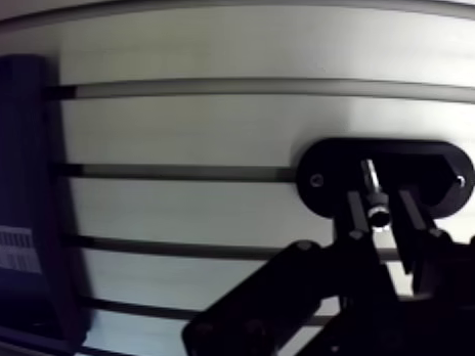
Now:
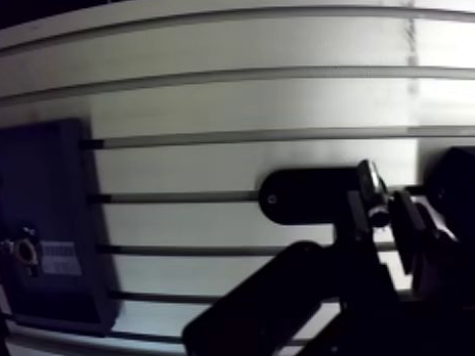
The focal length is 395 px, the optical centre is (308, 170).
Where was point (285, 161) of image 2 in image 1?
[335, 126]
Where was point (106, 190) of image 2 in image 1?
[76, 158]
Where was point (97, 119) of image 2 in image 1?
[68, 56]
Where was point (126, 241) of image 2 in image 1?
[101, 231]
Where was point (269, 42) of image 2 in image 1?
out of view
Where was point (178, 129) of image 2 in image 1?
[180, 72]
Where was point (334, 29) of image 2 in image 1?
out of view
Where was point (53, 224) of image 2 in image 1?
[7, 203]
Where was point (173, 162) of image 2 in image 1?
[170, 120]
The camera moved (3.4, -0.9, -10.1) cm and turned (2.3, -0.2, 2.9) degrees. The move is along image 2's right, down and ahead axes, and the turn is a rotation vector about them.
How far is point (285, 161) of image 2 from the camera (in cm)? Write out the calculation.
In image 1: (335, 126)
Lens distortion: small
With the camera's turn undone = (335, 126) rotated by (-2.3, 0.2, -2.9) degrees = (334, 141)
Shift in x = 334 - 285 = 49 px
Pixels from centre = 334 - 308 = 26 px
Depth = (focal length * move right - pixels from centre * move ahead) / shift = (395 * 3.4 - 26 * (-10.1)) / 49 = (1343 - (-262.6)) / 49 = 1605.6 / 49 = 32.8 cm
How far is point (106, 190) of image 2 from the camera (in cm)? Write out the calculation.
In image 1: (76, 158)
Lens distortion: too large to triangulate
Depth by eye ~ 32.1 cm
